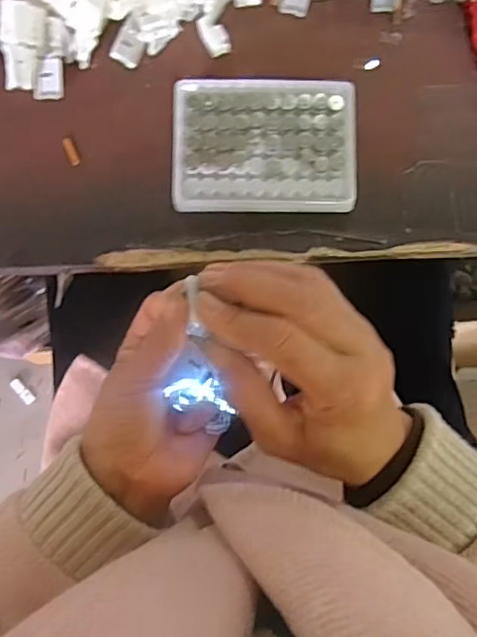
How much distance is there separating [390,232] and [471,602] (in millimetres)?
272

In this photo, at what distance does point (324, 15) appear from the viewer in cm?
46.8

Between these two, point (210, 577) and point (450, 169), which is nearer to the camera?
point (210, 577)

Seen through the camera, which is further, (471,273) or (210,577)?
(471,273)

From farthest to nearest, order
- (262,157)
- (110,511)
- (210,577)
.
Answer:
1. (262,157)
2. (110,511)
3. (210,577)

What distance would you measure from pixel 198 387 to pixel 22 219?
22.3 centimetres

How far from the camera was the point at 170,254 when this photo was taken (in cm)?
42.5

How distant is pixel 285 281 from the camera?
0.859 ft

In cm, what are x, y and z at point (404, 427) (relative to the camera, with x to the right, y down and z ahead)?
(9.0, 6.0, 30.6)

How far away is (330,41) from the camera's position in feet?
1.52

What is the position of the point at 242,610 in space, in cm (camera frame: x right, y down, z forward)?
(0.2, 12.6, 23.2)

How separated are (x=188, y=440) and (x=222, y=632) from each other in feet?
0.36

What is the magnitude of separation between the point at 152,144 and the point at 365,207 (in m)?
0.17

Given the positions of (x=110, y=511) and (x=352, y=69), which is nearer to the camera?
(x=110, y=511)

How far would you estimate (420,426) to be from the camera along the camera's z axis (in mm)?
311

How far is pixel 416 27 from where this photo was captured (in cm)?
46.5

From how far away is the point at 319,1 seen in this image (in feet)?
1.54

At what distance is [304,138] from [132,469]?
0.889 ft

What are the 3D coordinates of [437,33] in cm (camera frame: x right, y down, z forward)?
(15.4, -22.0, 46.5)

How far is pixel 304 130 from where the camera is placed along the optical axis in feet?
1.40

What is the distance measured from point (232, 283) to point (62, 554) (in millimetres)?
169

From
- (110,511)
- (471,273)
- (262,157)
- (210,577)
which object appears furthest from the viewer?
(471,273)

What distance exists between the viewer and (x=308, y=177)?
0.42 meters
